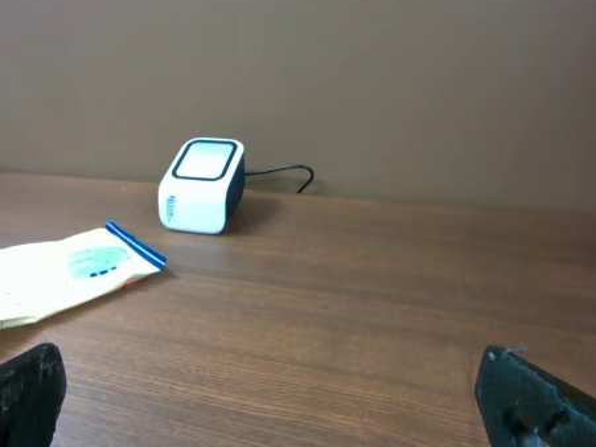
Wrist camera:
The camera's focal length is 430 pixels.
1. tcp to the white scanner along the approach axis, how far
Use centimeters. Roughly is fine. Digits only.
41
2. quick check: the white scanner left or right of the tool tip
left
